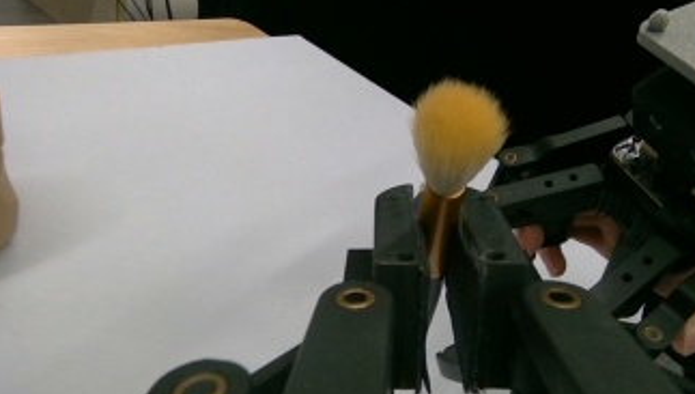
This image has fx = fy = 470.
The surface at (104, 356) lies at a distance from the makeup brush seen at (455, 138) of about 20.2 centimetres.
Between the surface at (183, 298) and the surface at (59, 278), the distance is 5.9 centimetres.
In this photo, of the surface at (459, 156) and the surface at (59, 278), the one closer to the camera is the surface at (459, 156).
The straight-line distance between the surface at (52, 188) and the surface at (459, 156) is 28.0 centimetres.
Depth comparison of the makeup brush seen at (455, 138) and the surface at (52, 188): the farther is the surface at (52, 188).
